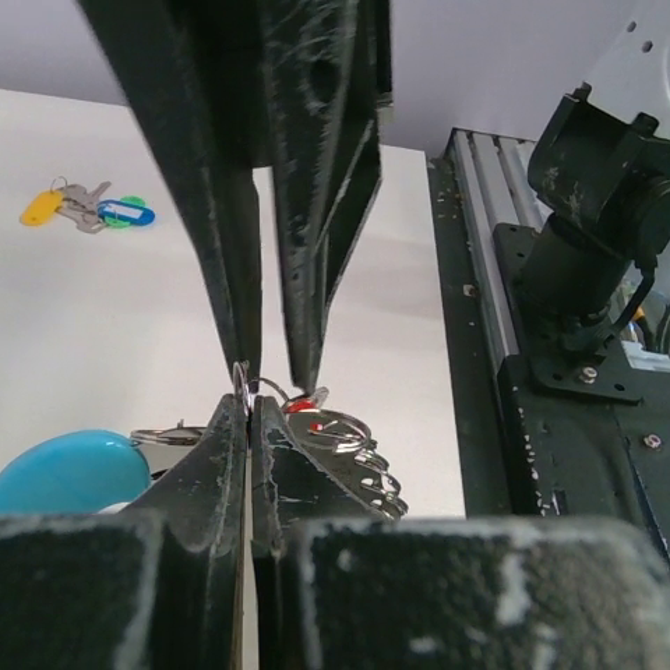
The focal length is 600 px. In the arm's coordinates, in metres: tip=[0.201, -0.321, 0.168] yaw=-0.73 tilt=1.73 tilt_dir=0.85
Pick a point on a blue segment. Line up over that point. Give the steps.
Blue segment: at (78, 473)
Going straight down, the gripper lands at: (227, 664)
Error right in the image ~ -0.043 m
Error up in the image ~ -0.005 m (measured in the arm's xy plane; from this camera angle, the point appears above the landing spot)
Image right, in the arm's axes = (cos(yaw), sin(yaw)) = (cos(-0.73), sin(-0.73)) = (0.745, -0.667)
Image up, in the arm's axes = (-sin(yaw), cos(yaw)) = (0.667, 0.745)
Move = error right * image right + error up * image up = -0.043 * (0.745, -0.667) + (-0.005) * (0.667, 0.745) = (-0.035, 0.025) m
New position = tip + move = (0.201, -0.321) + (-0.035, 0.025) = (0.166, -0.296) m
Distance to move = sqrt((-0.035)**2 + 0.025**2) = 0.043 m
Lined up before moving (within 0.02 m)? 0.043 >= 0.02, so no
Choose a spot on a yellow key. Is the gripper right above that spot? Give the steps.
Yellow key: at (46, 203)
Going straight down, the gripper lands at: (227, 664)
Error right in the image ~ -0.162 m
Error up in the image ~ 0.354 m
Image right, in the arm's axes = (cos(yaw), sin(yaw)) = (cos(-0.73), sin(-0.73)) = (0.745, -0.667)
Image up, in the arm's axes = (-sin(yaw), cos(yaw)) = (0.667, 0.745)
Move = error right * image right + error up * image up = -0.162 * (0.745, -0.667) + 0.354 * (0.667, 0.745) = (0.115, 0.372) m
New position = tip + move = (0.201, -0.321) + (0.115, 0.372) = (0.316, 0.051) m
Distance to move = sqrt(0.115**2 + 0.372**2) = 0.389 m
Lined up (within 0.02 m)? 0.389 >= 0.02, so no
